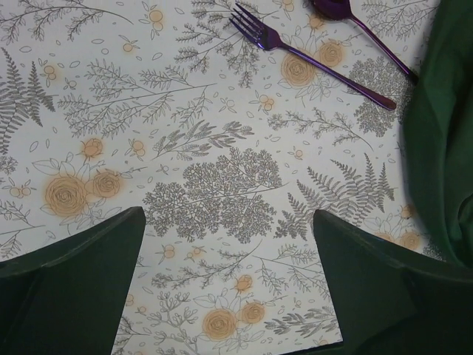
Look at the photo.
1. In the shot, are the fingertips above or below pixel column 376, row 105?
The fingertips appear below pixel column 376, row 105 in the shot.
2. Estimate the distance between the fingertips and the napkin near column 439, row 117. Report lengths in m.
Close to 0.299 m.
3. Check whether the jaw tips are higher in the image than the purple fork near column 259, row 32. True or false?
False.
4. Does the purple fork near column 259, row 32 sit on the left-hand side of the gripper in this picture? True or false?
false
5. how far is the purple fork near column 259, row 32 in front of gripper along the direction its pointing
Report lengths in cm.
Looks like 22.9 cm.
